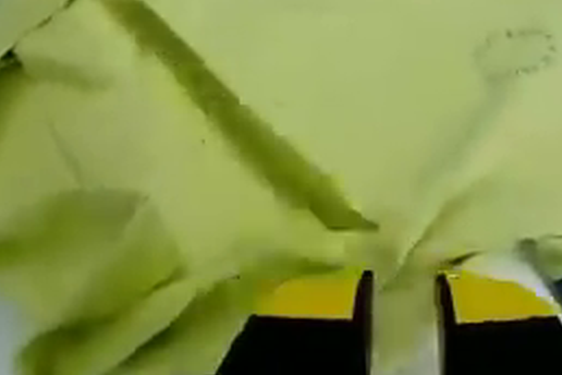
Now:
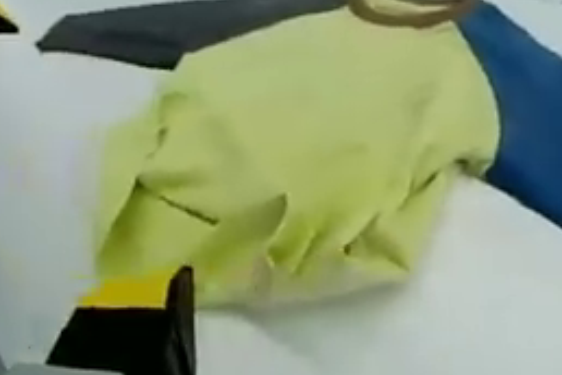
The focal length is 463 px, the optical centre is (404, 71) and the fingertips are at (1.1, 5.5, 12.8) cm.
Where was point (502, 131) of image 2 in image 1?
out of view
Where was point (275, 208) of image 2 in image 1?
[126, 208]
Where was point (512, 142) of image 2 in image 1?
out of view
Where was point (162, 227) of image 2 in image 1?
[18, 143]
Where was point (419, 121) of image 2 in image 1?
[494, 107]
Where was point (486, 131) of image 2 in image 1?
out of view
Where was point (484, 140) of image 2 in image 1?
out of view
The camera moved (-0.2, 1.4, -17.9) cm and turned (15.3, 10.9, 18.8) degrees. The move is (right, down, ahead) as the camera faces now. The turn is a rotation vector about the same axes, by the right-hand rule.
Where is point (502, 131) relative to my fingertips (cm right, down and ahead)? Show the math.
Same point in image 1: out of view, so can't triangulate
Depth ≈ 32.4 cm
Right of the camera ≈ 7.0 cm
Down from the camera ≈ 4.3 cm
From the fingertips = (right, down, depth) − fingertips = (7.0, 4.3, 32.4) − (1.1, 5.5, 12.8) = (5.9, -1.2, 19.6) cm
Between the fingers? no
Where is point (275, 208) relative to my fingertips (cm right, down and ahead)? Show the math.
Same point in image 1: (126, 208)
Lens distortion: noticeable, but triangulation still works here
Corrected for the turn = (126, 208) rotated by (-15.3, -10.9, -18.8) degrees = (32, 527)
Disparity in y = 527 − 208 = 319 px
Pixels from centre = 527 − 71 = 456 px
Depth = (focal length × move down − pixels from centre × move ahead) / disparity = (463 × 1.4 − 456 × (-17.9)) / 319 = (648.2 − (-8162.4)) / 319 = 8810.6 / 319 = 27.6 cm
Right of the camera ≈ -8.1 cm
Down from the camera ≈ 8.7 cm
From the fingertips = (right, down, depth) − fingertips = (-8.1, 8.7, 27.6) − (1.1, 5.5, 12.8) = (-9.2, 3.2, 14.8) cm
Between the fingers? no
